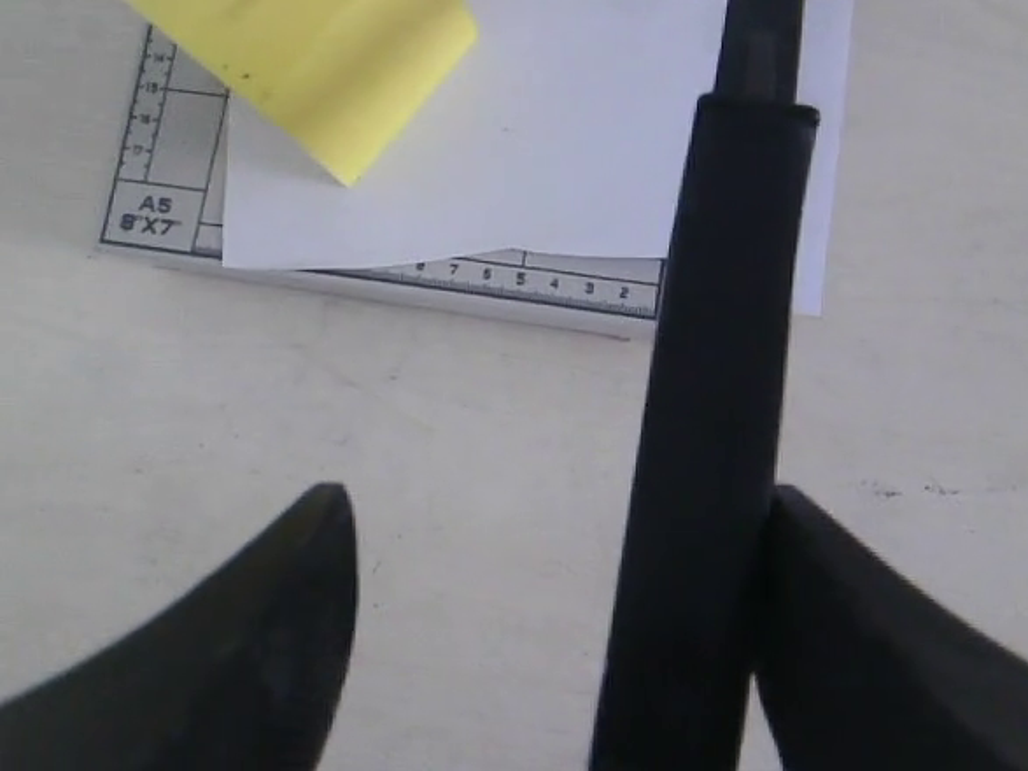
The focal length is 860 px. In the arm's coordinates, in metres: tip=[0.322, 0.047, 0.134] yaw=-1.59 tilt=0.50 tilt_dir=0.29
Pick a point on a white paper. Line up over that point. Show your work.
White paper: at (550, 144)
Spot straight below the gripper: (622, 479)
Error right in the picture: about -0.019 m
Error up in the picture: about 0.098 m
Picture right, in the arm's axes = (cos(yaw), sin(yaw)) = (cos(-1.59), sin(-1.59)) = (-0.019, -1.000)
Picture up, in the arm's axes = (-sin(yaw), cos(yaw)) = (1.000, -0.019)
Move = error right * picture right + error up * picture up = -0.019 * (-0.019, -1.000) + 0.098 * (1.000, -0.019) = (0.098, 0.017) m
New position = tip + move = (0.322, 0.047) + (0.098, 0.017) = (0.420, 0.064) m
Distance to move = sqrt(0.098^2 + 0.017^2) = 0.099 m
Lined up to begin with (within 0.02 m)? 0.099 >= 0.02, so no
